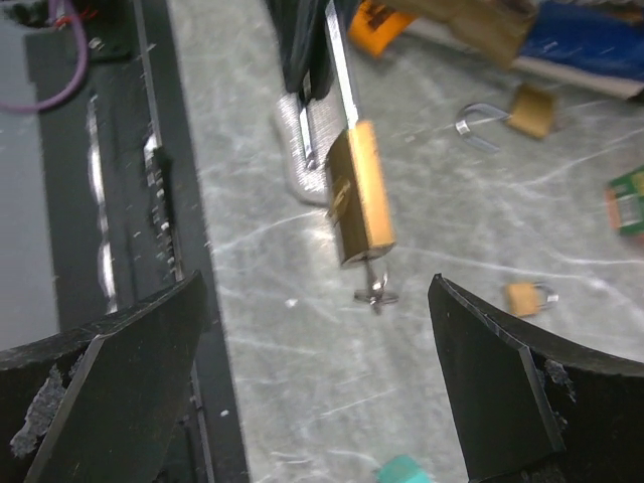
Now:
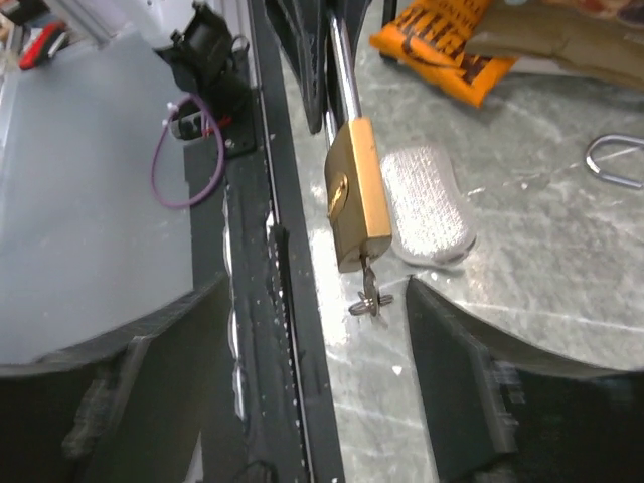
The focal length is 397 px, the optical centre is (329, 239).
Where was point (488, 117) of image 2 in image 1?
[384, 69]
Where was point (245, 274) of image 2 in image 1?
[119, 203]
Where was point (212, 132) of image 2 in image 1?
[69, 25]
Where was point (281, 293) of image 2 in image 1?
[165, 226]
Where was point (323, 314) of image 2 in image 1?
[214, 249]
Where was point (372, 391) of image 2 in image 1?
[266, 324]
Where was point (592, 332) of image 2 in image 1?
[454, 267]
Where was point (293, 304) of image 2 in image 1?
[179, 238]
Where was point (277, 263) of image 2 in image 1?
[160, 192]
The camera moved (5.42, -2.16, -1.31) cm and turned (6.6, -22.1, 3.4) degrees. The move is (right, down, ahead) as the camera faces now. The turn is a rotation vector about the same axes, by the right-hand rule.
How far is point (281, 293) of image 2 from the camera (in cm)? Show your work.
In image 1: (165, 226)
Lens distortion: small
With the camera's turn undone = (165, 226) rotated by (-6.6, 22.1, -3.4) degrees = (327, 276)
Disparity in x = 327 - 281 = 46 px
Pixels from centre = 327 - 329 = -2 px
Depth = (focal length · move right - pixels from centre · move ahead) / disparity = (397 · 5.42 - (-2) · (-1.31)) / 46 = (2151.74 - 2.62) / 46 = 2149.12 / 46 = 46.7 cm
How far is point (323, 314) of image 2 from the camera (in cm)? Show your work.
In image 1: (214, 249)
Lens distortion: small
With the camera's turn undone = (214, 249) rotated by (-6.6, 22.1, -3.4) degrees = (372, 297)
Disparity in x = 372 - 323 = 49 px
Pixels from centre = 372 - 329 = 43 px
Depth = (focal length · move right - pixels from centre · move ahead) / disparity = (397 · 5.42 - 43 · (-1.31)) / 49 = (2151.74 - (-56.33)) / 49 = 2208.07 / 49 = 45.1 cm
